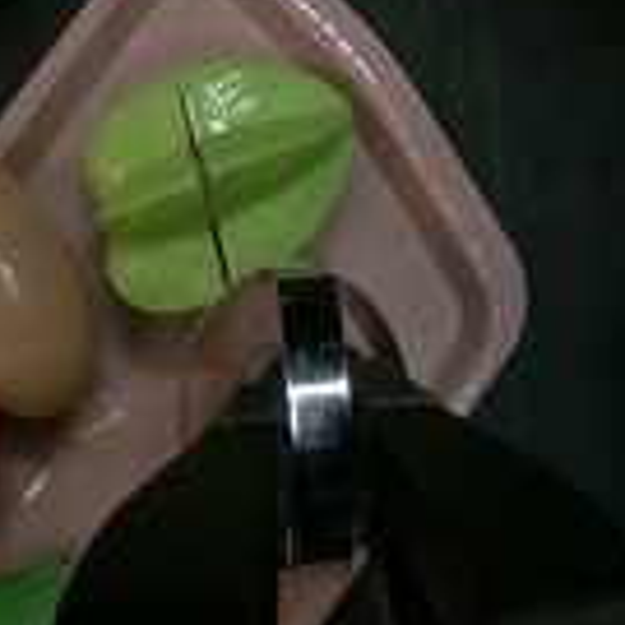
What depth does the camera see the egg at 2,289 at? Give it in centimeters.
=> Estimated at 18.7 centimeters.
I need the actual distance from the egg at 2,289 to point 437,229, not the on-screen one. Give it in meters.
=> About 0.130 meters apart.
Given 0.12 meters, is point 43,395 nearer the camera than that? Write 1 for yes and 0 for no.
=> 0
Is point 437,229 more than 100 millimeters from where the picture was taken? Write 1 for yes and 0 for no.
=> 1
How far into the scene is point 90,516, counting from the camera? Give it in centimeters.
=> Its depth is about 23.0 centimeters.
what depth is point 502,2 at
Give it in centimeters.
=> 24.3 centimeters, roughly.
